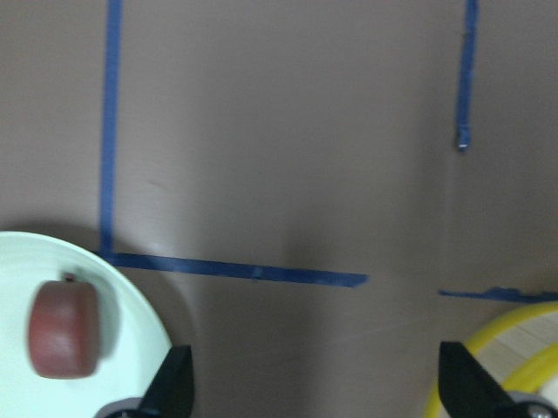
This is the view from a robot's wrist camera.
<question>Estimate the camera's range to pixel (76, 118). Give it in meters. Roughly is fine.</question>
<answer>0.28</answer>
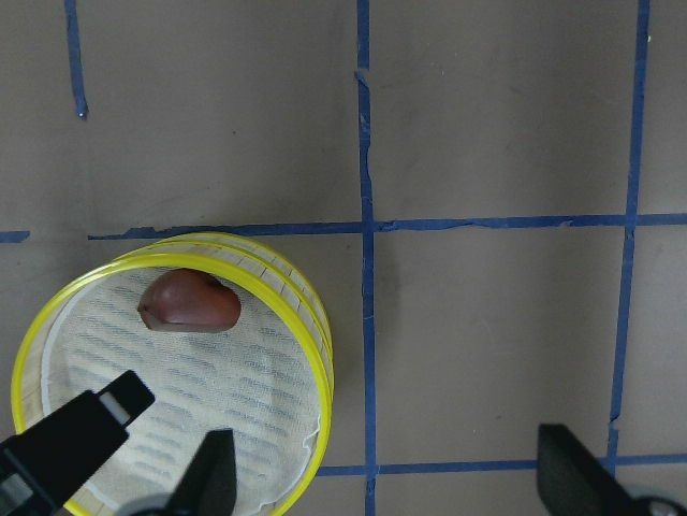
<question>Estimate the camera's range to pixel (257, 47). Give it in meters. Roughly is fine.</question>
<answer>0.42</answer>
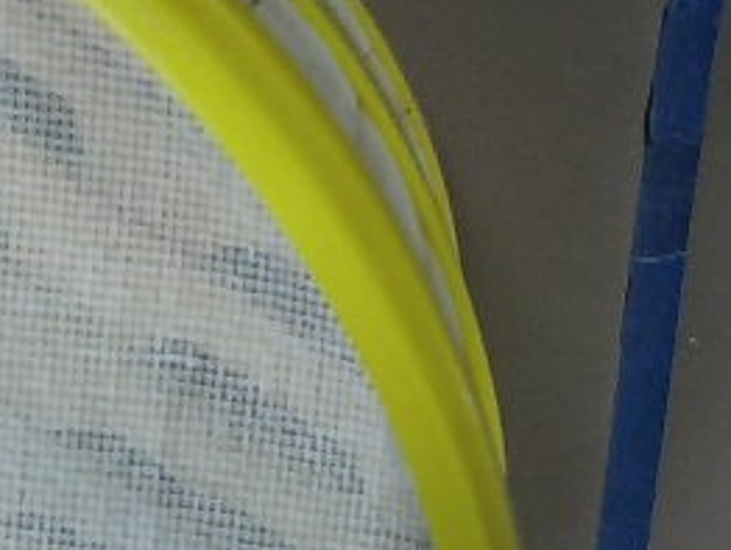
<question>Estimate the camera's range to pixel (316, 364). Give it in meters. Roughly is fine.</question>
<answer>0.15</answer>
